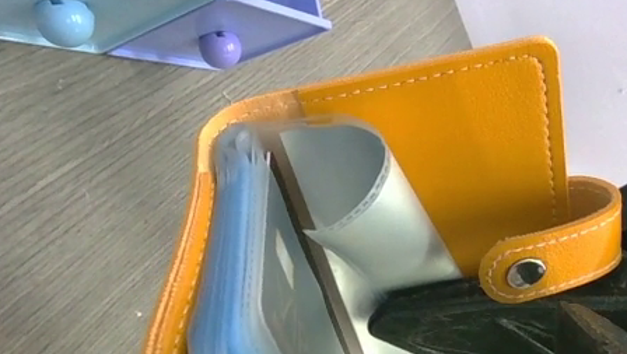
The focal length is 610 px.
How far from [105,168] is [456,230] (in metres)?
0.187

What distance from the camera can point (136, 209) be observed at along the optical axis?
295mm

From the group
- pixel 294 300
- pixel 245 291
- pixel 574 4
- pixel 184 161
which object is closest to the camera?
pixel 245 291

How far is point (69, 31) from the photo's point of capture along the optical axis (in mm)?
244

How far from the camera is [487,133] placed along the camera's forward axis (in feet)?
0.448

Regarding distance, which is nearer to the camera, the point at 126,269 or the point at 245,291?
the point at 245,291

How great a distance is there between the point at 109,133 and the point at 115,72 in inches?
1.21

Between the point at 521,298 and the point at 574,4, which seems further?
the point at 574,4

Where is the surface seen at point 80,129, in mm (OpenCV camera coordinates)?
(-98, -19, 283)

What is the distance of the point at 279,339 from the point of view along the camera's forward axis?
97 mm

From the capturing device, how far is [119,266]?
282 mm

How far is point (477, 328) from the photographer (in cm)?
15.9

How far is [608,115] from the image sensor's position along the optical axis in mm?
652

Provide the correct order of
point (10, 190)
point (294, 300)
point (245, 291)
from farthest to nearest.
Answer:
point (10, 190) → point (294, 300) → point (245, 291)

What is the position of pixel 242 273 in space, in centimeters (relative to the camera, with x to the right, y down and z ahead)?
(-1.1, 1.5, 9.6)

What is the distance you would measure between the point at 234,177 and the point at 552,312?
0.301 feet

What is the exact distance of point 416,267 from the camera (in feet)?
0.506

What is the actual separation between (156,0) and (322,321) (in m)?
0.159

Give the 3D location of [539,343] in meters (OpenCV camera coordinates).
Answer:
(0.063, 0.047, 0.160)

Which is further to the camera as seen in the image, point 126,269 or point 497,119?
point 126,269

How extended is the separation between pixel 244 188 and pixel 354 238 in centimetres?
3.4

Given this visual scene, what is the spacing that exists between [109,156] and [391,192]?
191 mm

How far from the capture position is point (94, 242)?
0.905 feet
